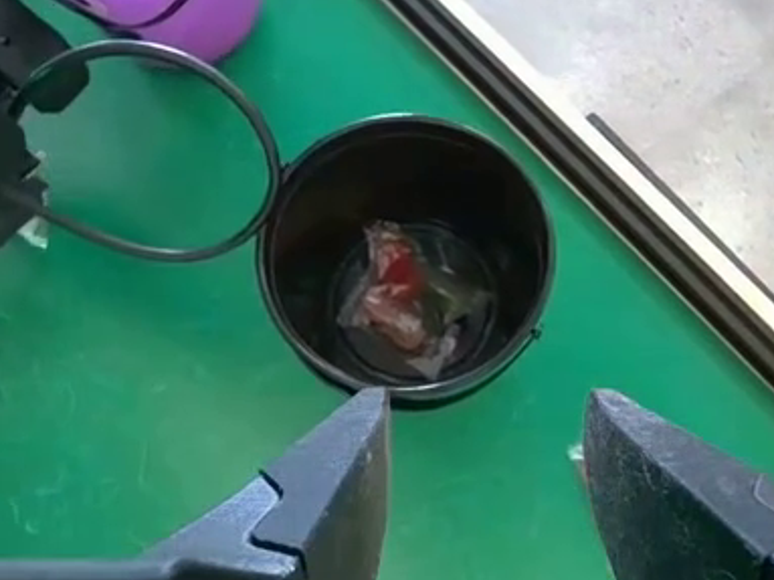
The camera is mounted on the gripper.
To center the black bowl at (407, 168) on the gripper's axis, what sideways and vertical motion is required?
left by 31 millimetres, then up by 1 millimetre
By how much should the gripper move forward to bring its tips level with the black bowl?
about 290 millimetres
